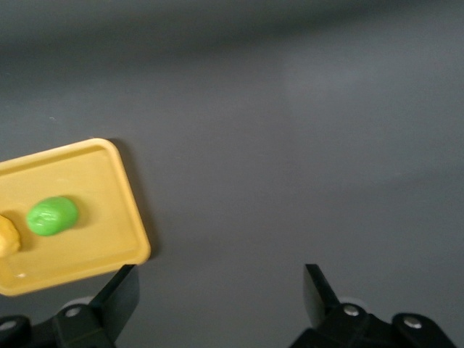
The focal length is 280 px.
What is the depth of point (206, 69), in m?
0.53
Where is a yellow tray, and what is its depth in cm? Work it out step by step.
Location: (84, 172)
Edge pixels: (45, 150), (77, 278)
Span in pixels = sqrt((77 - 45)**2 + (278 - 150)**2) = 132 px
Real span ~ 26.6 cm
Depth = focal length * real span / span in pixels = 280 * 26.6 / 132 = 56.4 cm
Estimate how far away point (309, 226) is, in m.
0.60
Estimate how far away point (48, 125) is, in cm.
53.4
